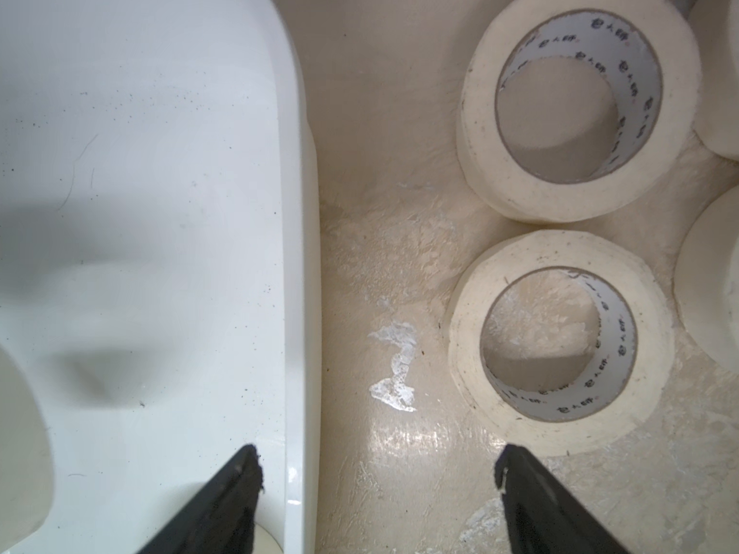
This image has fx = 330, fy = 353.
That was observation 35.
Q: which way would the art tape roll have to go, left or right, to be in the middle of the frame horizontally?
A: left
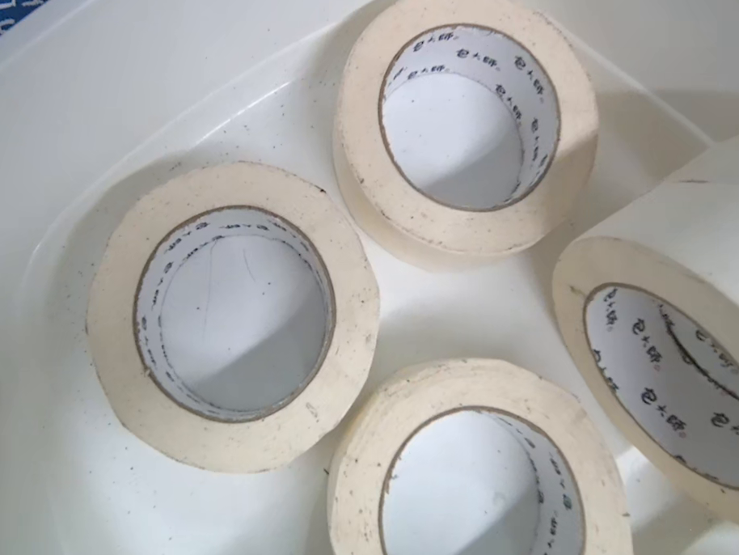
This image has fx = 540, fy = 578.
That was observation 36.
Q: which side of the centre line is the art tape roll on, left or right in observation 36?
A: left
